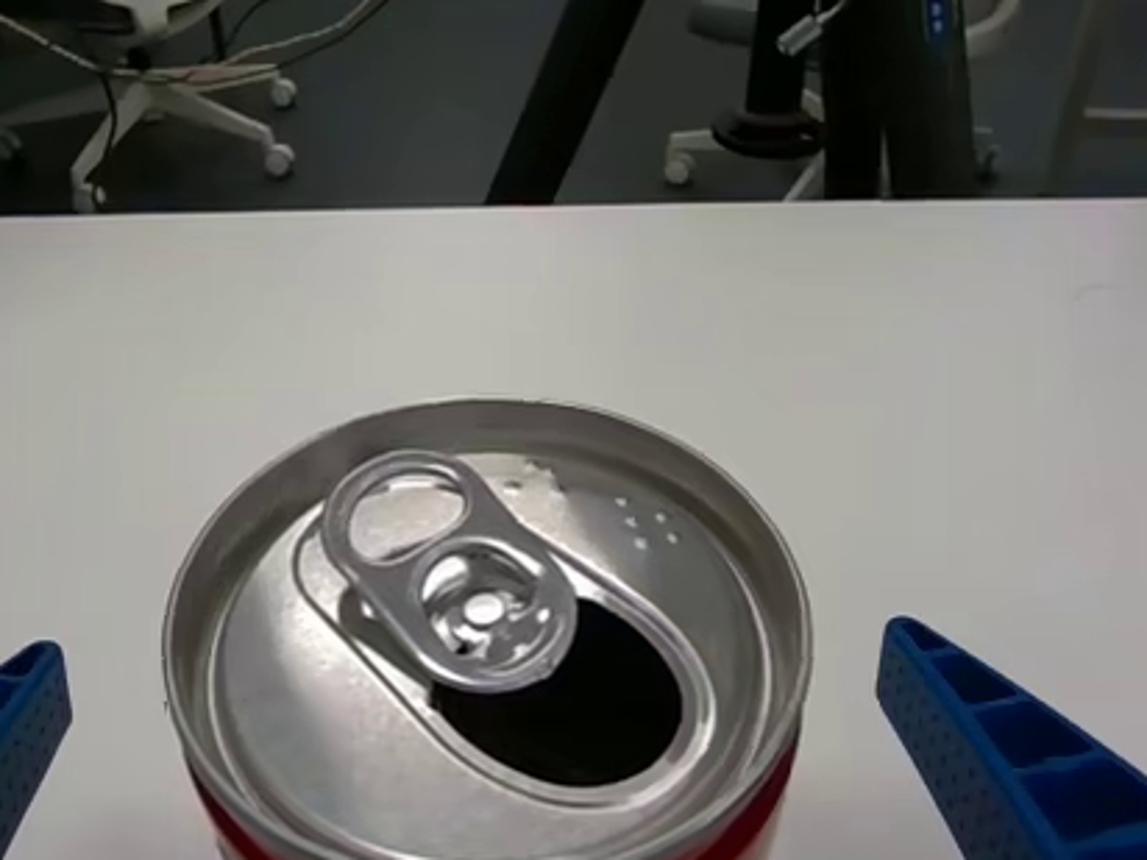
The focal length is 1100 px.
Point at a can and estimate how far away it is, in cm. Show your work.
Position in the image: (494, 794)
Edge pixels: (210, 816), (778, 816)
Span in the image = 778 - 210 = 568 px
Real span ≈ 4.2 cm
Distance = focal length × real span / span in the image = 1100 × 4.2 / 568 = 8.1 cm
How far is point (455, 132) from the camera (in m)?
2.58
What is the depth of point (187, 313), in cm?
32.4
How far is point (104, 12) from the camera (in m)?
2.12
